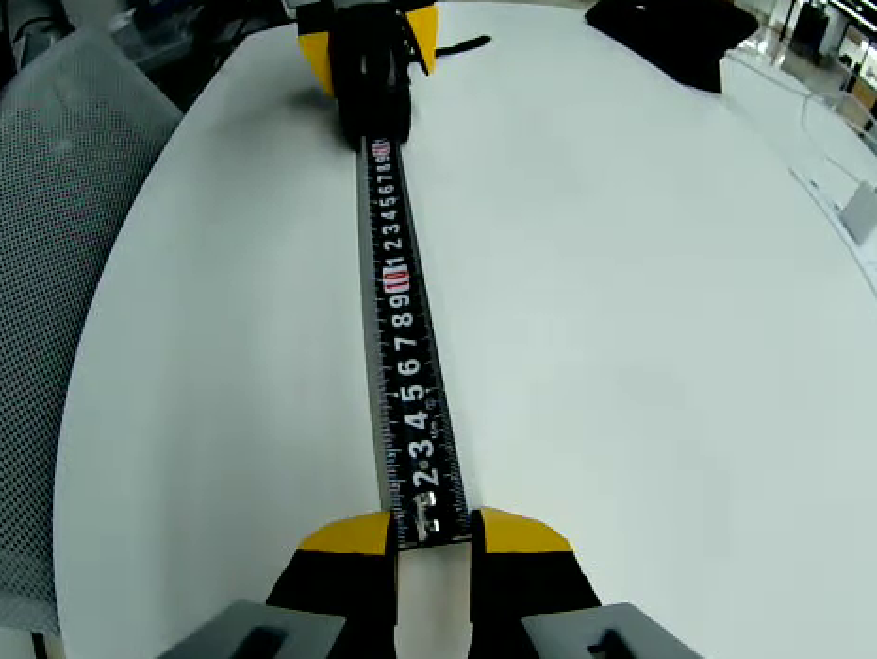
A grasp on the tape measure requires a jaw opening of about 0.025 m.
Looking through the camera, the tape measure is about 0.115 m away.
